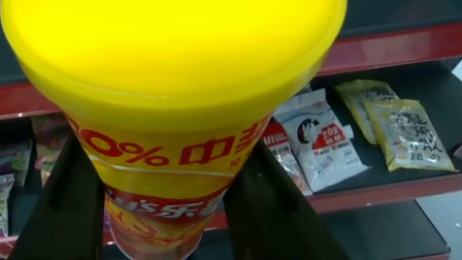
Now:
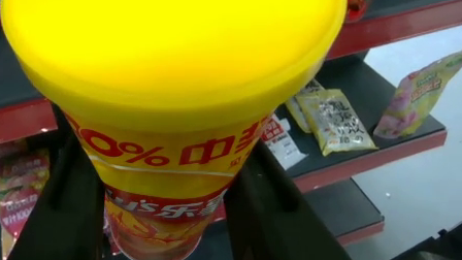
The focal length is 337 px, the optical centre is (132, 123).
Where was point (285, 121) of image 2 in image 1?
[348, 128]
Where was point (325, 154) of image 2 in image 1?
[391, 169]
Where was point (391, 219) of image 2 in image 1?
[457, 252]
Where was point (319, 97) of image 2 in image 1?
[391, 106]
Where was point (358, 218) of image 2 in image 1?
[418, 245]
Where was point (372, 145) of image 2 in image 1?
[451, 167]
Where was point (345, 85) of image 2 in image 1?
[426, 96]
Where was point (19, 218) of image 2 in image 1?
hidden
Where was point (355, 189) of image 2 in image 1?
[419, 214]
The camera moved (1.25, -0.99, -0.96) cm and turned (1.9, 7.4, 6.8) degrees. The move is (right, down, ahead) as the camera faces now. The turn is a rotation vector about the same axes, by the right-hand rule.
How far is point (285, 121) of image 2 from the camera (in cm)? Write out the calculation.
In image 1: (348, 128)
Lens distortion: small
Corrected for the turn = (348, 128) rotated by (-1.9, -7.4, -6.8) degrees = (291, 117)
Parallax in x = 291 - 285 = 6 px, too small to triangulate
Depth by eye ≈ 82.4 cm
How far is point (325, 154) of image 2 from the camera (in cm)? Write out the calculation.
In image 1: (391, 169)
Lens distortion: small
Corrected for the turn = (391, 169) rotated by (-1.9, -7.4, -6.8) degrees = (332, 150)
Parallax in x = 332 - 325 = 7 px, too small to triangulate
Depth by eye ≈ 79.5 cm
